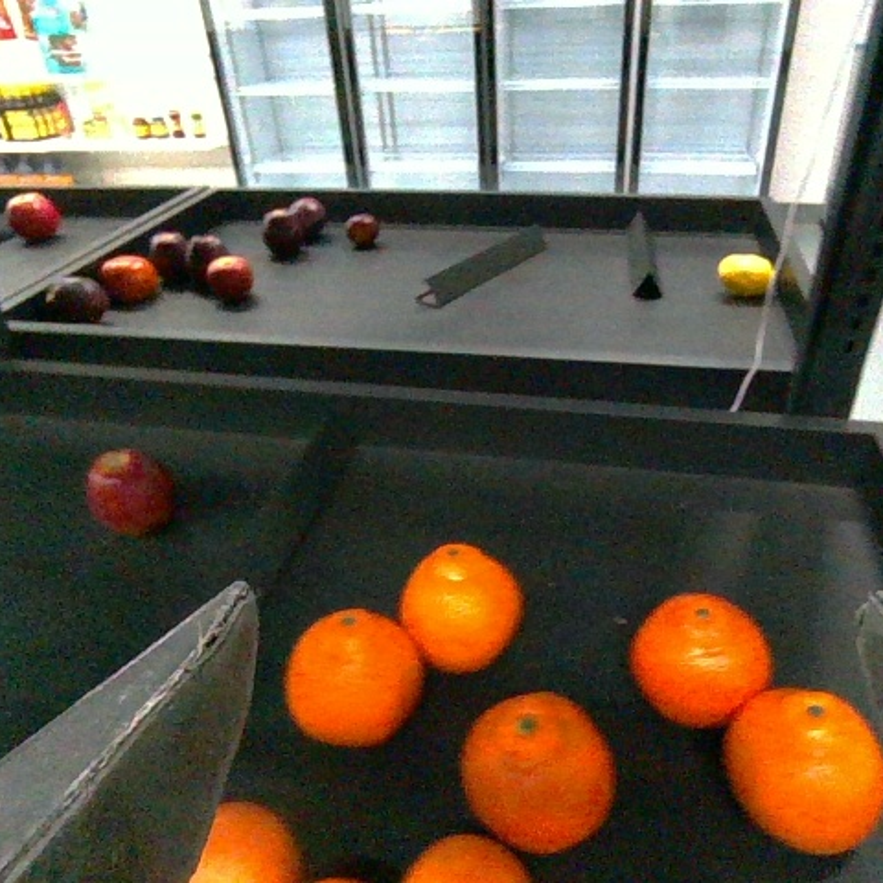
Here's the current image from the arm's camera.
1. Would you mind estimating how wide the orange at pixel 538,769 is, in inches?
3.5 in
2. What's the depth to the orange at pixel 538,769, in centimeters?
41.7 cm
